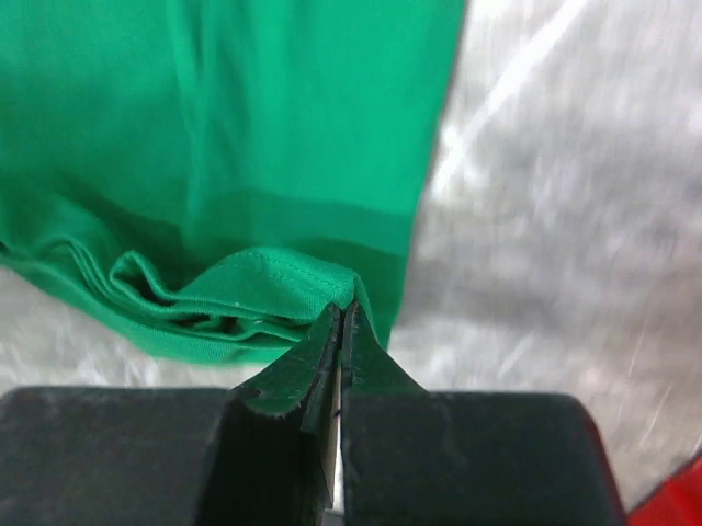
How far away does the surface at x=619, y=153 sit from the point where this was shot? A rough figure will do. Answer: Approx. 16 cm
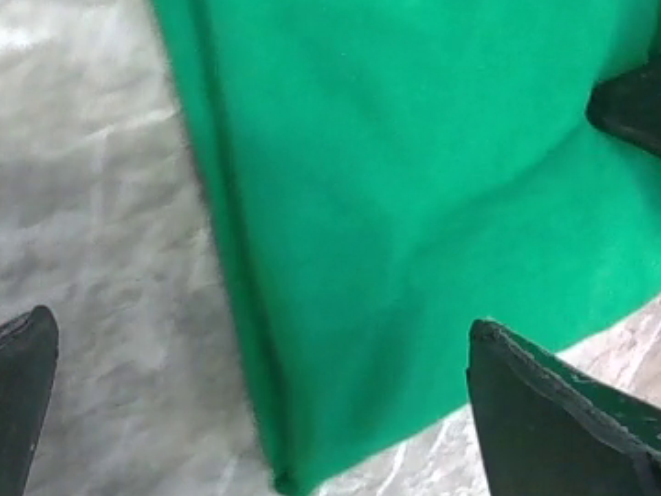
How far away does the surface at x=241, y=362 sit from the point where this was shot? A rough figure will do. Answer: Approx. 19 cm
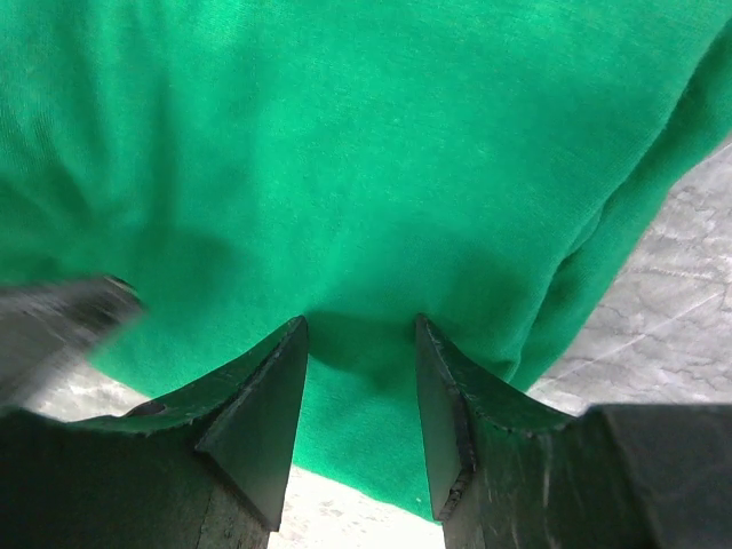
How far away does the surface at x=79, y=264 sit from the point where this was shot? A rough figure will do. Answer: Approx. 17 cm
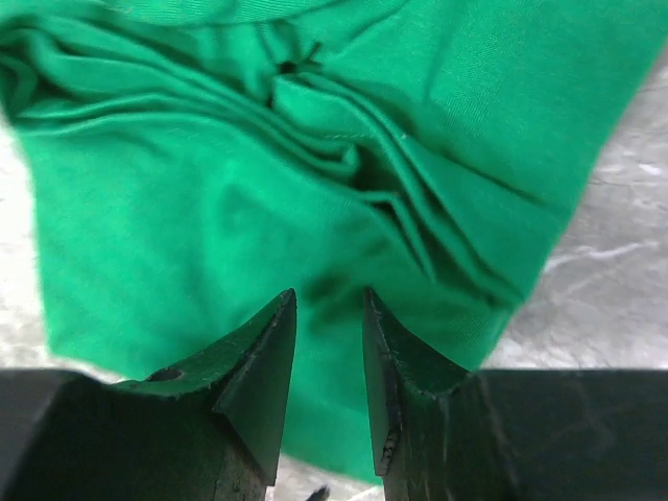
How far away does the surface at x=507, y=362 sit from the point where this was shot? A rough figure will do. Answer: Approx. 16 cm
